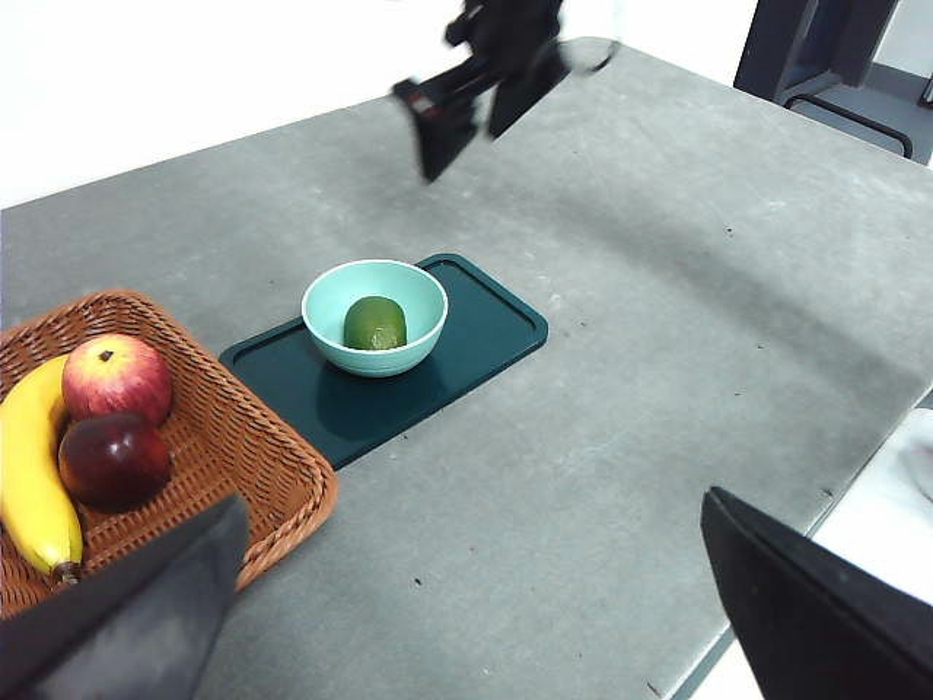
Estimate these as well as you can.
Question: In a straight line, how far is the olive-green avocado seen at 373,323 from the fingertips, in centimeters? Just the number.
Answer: 44.1

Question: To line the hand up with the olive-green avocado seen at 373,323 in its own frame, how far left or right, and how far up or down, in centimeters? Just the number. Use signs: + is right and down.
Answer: [-8.8, 10.1]

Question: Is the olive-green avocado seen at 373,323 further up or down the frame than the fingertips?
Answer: up

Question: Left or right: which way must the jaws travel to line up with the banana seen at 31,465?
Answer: left

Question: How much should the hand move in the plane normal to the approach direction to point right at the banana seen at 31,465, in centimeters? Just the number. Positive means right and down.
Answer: [-29.0, 14.9]

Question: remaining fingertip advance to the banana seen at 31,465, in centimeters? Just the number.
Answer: 27.2

